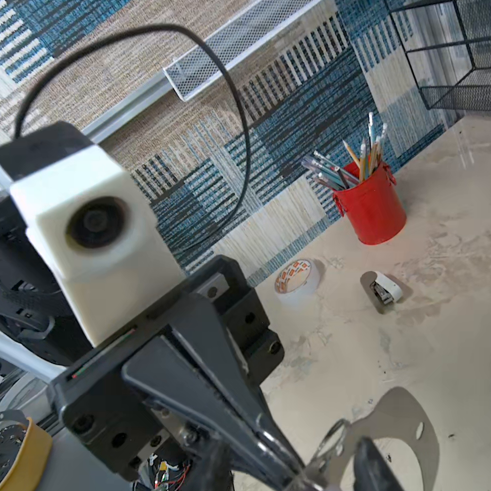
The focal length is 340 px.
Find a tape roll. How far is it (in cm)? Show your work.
Position in the image: (295, 282)
Endpoints: (277, 294), (316, 267)
Size in pixels = √((316 − 277)² + (294 − 267)²) = 47 px
Actual size ≈ 8.5 cm
Depth = focal length × actual size ÷ size in pixels = 340 × 8.5 ÷ 47 = 61.5 cm
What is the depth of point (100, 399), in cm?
14.2
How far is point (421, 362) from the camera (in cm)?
39.7
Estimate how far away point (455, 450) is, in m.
0.317
